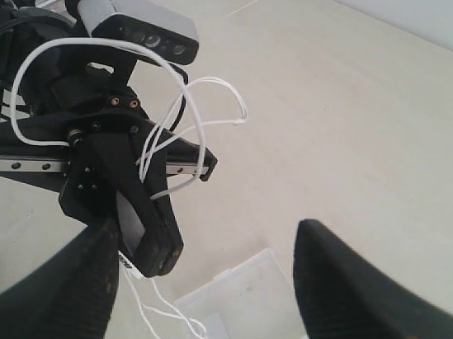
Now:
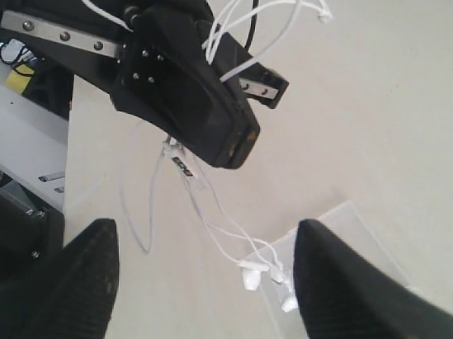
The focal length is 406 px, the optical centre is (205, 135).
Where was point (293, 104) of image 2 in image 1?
[224, 151]
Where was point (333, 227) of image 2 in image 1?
[255, 272]
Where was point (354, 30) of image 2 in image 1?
[280, 86]
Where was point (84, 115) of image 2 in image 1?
hidden
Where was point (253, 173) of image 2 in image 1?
[184, 217]
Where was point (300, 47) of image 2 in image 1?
[232, 96]
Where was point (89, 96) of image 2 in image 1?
hidden
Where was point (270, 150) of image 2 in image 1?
[201, 194]
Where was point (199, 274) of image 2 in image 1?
[126, 318]
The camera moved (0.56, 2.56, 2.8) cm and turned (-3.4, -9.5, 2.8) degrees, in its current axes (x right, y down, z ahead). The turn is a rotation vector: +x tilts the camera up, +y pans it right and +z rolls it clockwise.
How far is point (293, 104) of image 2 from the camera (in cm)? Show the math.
Match in image 1: (224, 151)
Lens distortion: small
Corrected for the turn = (224, 151) rotated by (3.4, 9.5, -2.8) degrees = (293, 124)
Disparity in y = 124 - 104 = 20 px
Pixels from centre = 124 - 135 = -11 px
Depth = (focal length · move down - pixels from centre · move ahead) / disparity = (406 · 2.56 - (-11) · 2.8) / 20 = (1039.36 - (-30.8)) / 20 = 1070.16 / 20 = 53.5 cm
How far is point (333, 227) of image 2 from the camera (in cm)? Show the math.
Match in image 1: (255, 272)
Lens distortion: small
Corrected for the turn = (255, 272) rotated by (3.4, 9.5, -2.8) degrees = (330, 246)
Disparity in y = 246 - 227 = 19 px
Pixels from centre = 246 - 135 = 111 px
Depth = (focal length · move down - pixels from centre · move ahead) / disparity = (406 · 2.56 - 111 · 2.8) / 19 = (1039.36 - 310.8) / 19 = 728.56 / 19 = 38.3 cm
